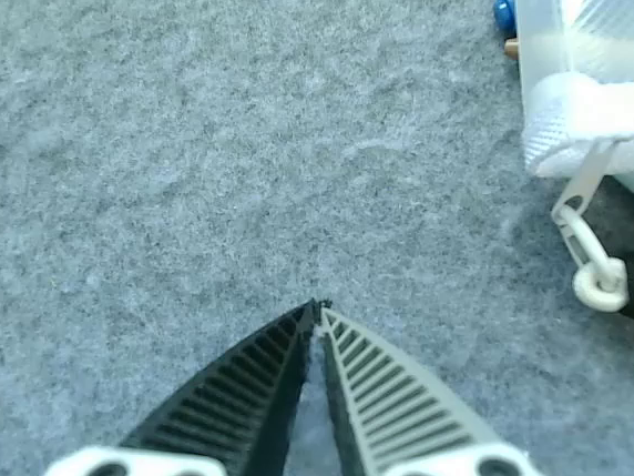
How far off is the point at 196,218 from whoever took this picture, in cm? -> 15.5
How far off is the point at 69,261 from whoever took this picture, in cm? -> 16.5
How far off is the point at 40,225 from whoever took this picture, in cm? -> 17.0
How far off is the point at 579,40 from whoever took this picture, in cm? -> 12.6
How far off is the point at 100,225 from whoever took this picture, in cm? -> 16.4
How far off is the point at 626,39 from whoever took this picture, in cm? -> 12.4
